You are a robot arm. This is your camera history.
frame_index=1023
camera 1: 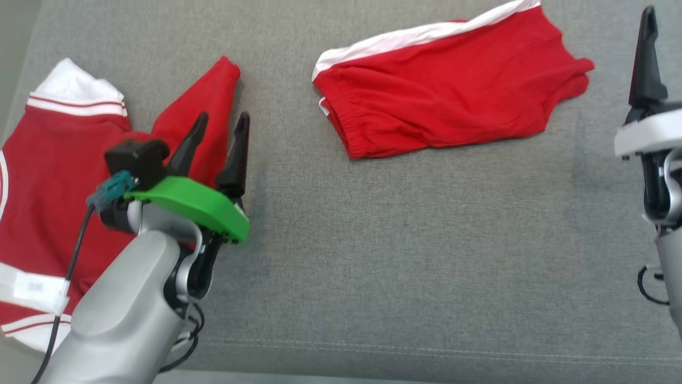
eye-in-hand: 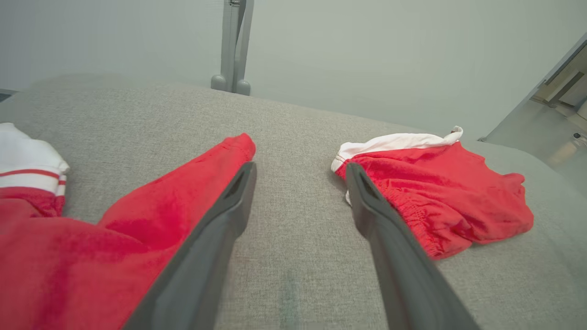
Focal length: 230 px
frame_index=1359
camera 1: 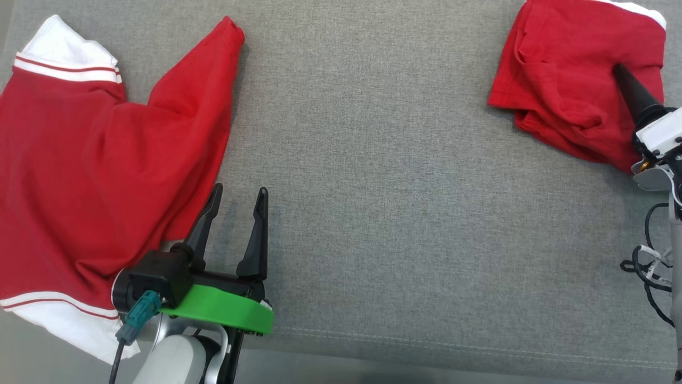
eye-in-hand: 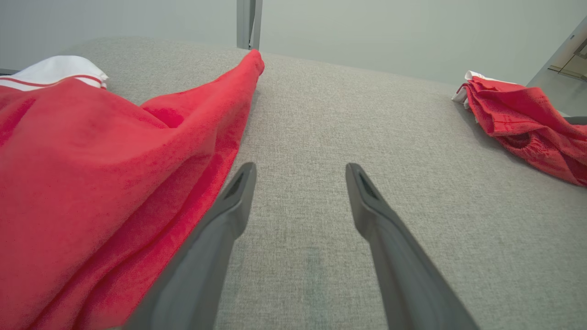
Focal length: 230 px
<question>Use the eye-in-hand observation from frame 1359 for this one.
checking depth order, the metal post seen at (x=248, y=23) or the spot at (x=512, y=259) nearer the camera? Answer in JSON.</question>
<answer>{"value": "spot at (x=512, y=259)"}</answer>
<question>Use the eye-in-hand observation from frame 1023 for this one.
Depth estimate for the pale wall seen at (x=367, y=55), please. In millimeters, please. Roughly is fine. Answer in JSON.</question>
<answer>{"value_mm": 592}</answer>
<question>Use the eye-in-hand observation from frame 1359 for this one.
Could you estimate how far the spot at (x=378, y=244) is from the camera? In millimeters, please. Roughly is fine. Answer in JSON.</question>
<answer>{"value_mm": 68}</answer>
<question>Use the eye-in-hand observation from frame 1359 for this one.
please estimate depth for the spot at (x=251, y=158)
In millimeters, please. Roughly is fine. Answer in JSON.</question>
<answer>{"value_mm": 174}</answer>
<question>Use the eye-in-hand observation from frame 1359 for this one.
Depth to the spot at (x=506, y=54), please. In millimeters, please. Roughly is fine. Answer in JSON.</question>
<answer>{"value_mm": 658}</answer>
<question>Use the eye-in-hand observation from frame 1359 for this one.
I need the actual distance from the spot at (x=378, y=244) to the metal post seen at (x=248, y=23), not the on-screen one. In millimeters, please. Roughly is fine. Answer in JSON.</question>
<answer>{"value_mm": 653}</answer>
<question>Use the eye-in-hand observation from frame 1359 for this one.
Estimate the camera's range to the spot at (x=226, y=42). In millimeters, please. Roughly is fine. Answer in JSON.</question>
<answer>{"value_mm": 612}</answer>
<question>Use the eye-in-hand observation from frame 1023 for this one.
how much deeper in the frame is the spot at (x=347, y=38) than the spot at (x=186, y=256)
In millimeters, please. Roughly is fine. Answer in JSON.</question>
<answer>{"value_mm": 499}</answer>
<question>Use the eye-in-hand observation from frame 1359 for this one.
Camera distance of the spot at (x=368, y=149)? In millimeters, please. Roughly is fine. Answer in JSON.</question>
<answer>{"value_mm": 203}</answer>
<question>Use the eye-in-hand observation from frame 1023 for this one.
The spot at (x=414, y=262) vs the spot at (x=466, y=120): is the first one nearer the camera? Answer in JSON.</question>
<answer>{"value": true}</answer>
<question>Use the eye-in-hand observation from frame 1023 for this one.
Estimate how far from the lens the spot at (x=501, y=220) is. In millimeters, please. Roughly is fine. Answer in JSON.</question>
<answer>{"value_mm": 212}</answer>
